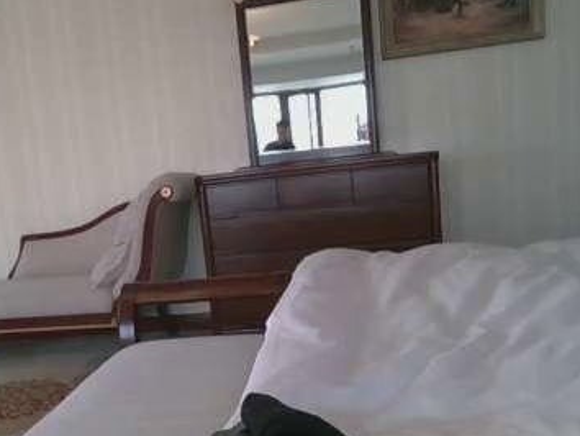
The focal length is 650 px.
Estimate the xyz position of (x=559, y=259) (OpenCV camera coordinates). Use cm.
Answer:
(51.8, 8.5, 131.1)

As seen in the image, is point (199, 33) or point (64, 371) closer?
point (64, 371)

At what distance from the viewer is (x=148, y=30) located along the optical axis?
3659mm

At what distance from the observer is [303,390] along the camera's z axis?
25.39 inches

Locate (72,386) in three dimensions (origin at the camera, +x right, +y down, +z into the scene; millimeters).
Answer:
(-970, 748, 2747)

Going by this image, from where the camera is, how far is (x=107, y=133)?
3.71 meters

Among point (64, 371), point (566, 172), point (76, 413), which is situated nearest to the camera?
point (76, 413)

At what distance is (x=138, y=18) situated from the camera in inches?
144.02

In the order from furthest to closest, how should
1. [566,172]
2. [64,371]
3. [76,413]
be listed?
[566,172]
[64,371]
[76,413]

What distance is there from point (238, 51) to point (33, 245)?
1609mm

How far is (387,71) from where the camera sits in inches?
141.98

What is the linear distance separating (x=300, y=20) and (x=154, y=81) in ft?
2.82

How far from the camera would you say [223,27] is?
3.63 metres

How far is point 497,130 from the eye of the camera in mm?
3596

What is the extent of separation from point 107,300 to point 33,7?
1.83 m

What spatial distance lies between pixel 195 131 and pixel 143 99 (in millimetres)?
354

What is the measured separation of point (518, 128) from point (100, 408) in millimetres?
2998

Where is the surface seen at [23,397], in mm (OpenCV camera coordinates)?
(-1152, 773, 2630)

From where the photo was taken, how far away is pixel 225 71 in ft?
11.98

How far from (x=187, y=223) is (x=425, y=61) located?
150.9 cm

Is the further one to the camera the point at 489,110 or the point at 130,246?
the point at 489,110

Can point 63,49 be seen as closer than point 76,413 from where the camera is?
No

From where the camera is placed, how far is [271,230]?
320.9 cm
